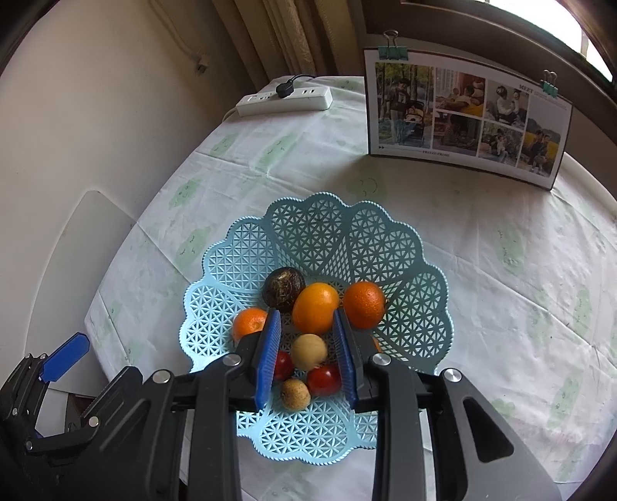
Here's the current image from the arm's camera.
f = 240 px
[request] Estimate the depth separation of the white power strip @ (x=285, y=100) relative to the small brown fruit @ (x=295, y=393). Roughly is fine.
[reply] about 20 cm
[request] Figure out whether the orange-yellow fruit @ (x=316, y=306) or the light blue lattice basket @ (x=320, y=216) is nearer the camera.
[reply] the orange-yellow fruit
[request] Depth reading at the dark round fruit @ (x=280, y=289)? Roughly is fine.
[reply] about 20 cm
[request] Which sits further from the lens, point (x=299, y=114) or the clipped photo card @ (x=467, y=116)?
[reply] point (x=299, y=114)
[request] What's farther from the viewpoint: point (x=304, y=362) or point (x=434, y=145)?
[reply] point (x=434, y=145)
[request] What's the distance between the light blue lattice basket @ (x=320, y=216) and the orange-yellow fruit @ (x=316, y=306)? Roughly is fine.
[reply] about 8 cm
